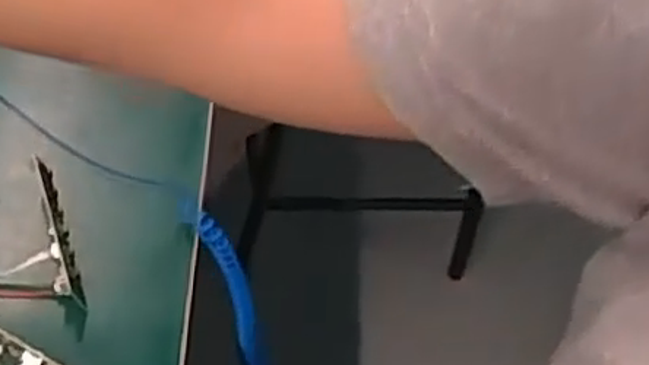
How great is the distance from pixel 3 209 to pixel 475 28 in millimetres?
272

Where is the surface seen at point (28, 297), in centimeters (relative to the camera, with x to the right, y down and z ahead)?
(-13.9, 5.3, 40.7)

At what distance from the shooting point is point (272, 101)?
311mm

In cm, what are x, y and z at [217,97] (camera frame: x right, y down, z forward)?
(-3.8, -2.9, 31.6)

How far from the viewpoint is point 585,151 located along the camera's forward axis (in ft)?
0.943

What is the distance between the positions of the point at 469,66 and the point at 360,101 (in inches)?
1.94

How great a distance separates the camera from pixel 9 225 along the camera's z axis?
1.420 feet

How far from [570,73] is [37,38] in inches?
6.77

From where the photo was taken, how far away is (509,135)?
0.283 meters

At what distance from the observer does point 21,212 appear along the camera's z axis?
439 millimetres

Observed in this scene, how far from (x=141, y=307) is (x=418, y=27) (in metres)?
0.223

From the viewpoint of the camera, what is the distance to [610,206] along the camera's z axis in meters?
0.309

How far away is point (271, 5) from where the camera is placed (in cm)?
29.2

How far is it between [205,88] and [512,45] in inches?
4.16

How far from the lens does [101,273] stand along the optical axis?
430mm

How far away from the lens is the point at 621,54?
0.839ft

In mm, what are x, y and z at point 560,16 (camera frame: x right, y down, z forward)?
(60, -43, 255)
